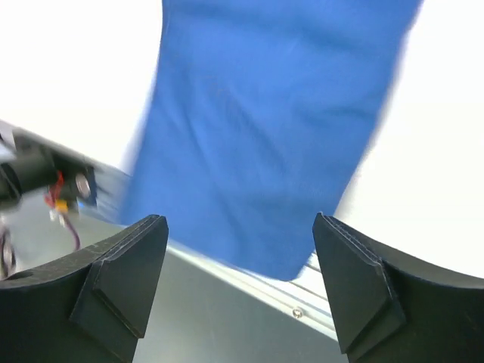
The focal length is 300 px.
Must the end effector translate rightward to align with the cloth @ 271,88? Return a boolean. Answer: True
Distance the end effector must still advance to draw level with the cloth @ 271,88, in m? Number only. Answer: 0.131
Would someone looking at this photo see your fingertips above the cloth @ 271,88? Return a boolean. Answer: False
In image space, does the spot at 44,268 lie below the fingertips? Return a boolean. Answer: True
